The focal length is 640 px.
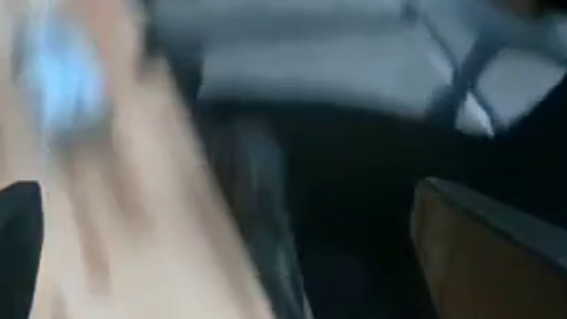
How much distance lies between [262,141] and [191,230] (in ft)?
0.262

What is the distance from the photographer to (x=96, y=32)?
50.9 centimetres

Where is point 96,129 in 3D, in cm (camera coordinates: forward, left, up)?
(45.8, 13.8, 2.1)

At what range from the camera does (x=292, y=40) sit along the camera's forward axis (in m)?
1.971

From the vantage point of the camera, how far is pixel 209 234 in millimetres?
456

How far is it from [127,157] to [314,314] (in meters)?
0.174

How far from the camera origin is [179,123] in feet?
1.629

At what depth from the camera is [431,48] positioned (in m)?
2.258

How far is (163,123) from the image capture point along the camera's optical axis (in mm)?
490

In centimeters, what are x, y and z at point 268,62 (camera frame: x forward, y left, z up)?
(187.1, 4.8, 28.3)

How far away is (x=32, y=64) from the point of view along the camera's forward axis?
0.461 m

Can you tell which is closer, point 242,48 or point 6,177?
point 6,177

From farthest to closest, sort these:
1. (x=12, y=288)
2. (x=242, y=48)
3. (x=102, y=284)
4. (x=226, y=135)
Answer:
(x=242, y=48)
(x=226, y=135)
(x=102, y=284)
(x=12, y=288)

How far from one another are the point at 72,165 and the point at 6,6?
155 mm

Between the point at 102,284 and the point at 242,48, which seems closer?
the point at 102,284

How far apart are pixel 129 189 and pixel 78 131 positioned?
5.7cm

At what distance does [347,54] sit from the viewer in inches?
80.57

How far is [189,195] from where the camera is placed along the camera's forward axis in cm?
46.5

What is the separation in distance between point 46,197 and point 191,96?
0.154 m

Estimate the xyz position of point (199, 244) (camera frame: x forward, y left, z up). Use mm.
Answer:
(448, 60, -59)

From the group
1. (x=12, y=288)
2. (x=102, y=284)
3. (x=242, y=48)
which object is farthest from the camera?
(x=242, y=48)

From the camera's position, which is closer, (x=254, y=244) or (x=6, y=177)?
(x=6, y=177)

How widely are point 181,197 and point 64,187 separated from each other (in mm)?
84
